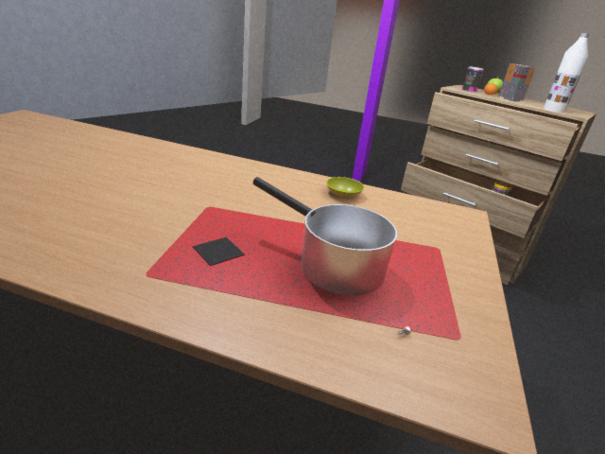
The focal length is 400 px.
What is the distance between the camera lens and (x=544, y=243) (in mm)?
2509

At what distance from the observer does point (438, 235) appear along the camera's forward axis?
1.106 meters

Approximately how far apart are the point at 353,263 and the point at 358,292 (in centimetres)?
8.0

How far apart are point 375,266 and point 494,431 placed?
1.122 ft

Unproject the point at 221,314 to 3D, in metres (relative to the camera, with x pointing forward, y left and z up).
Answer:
(0.743, 0.151, -0.164)

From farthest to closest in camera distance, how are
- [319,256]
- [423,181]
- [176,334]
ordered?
1. [423,181]
2. [319,256]
3. [176,334]

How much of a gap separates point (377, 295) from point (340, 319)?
11.8cm

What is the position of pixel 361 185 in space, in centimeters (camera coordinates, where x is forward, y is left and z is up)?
(128.6, -19.2, 13.3)

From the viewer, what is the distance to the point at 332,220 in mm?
958

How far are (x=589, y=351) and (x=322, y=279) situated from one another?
1512 millimetres

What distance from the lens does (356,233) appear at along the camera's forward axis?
97.1 centimetres

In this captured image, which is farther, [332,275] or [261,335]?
[332,275]

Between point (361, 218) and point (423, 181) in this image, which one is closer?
point (361, 218)

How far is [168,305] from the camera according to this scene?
75.0 centimetres

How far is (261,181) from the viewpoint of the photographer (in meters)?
0.949

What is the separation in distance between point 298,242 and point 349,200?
1.057 ft

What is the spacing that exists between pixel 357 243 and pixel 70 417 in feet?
3.309

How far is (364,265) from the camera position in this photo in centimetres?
79.4

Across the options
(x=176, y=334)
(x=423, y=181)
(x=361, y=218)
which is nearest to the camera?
(x=176, y=334)

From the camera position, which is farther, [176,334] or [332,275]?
[332,275]

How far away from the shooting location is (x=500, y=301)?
0.872m

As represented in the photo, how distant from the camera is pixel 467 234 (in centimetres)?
113.5

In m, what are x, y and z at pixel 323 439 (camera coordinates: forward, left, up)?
(1.214, -0.065, -0.649)
